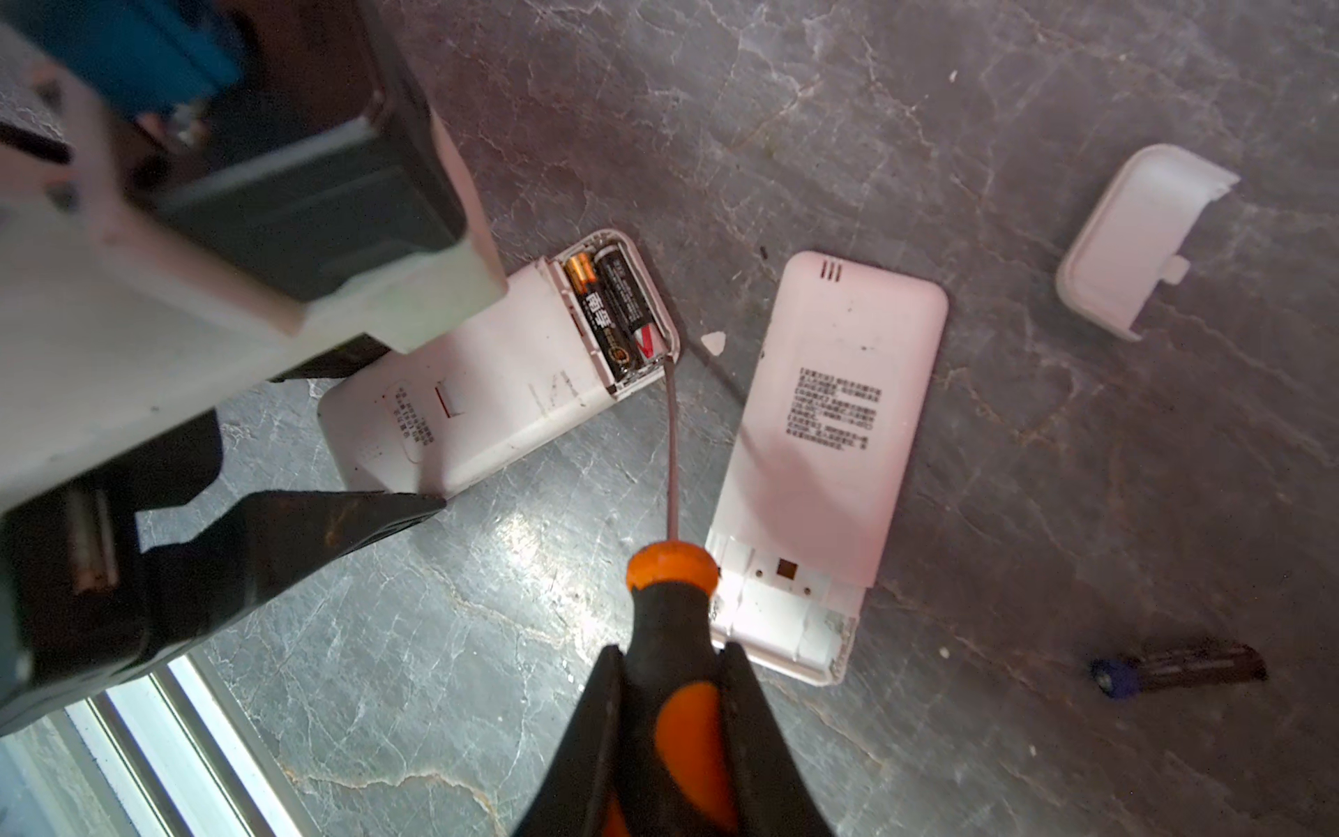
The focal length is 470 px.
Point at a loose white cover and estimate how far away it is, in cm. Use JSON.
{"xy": [1137, 239], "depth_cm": 15.4}
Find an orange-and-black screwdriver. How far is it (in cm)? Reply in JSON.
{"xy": [670, 602], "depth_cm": 8.9}
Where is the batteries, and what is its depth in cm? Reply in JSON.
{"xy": [616, 319], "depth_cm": 16.6}
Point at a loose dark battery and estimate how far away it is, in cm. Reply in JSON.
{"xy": [1181, 667], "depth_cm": 14.3}
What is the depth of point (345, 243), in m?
0.067
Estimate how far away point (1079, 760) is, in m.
0.152
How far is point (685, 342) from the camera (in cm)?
17.5
